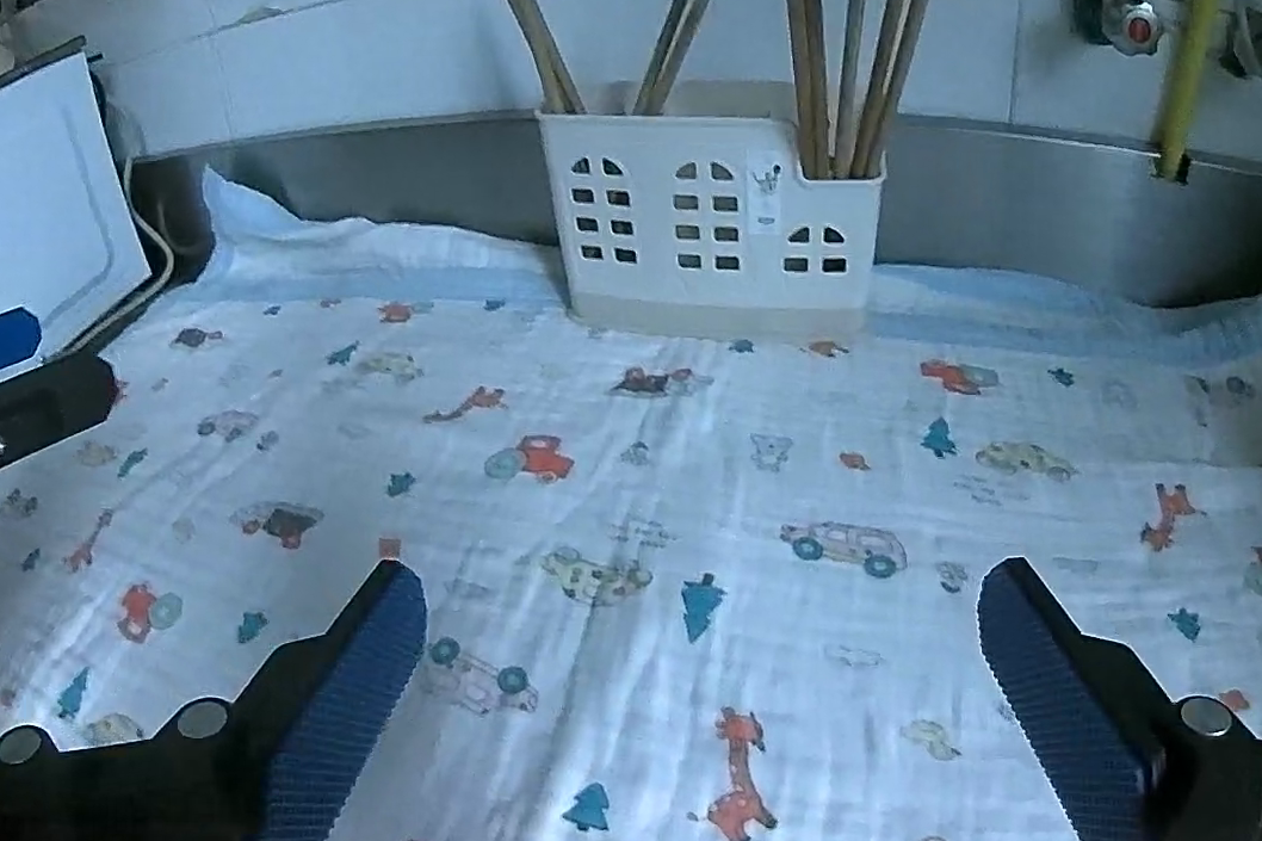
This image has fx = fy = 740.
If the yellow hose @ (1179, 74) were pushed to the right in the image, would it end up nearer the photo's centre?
no
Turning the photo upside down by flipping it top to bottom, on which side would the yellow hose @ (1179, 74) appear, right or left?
right
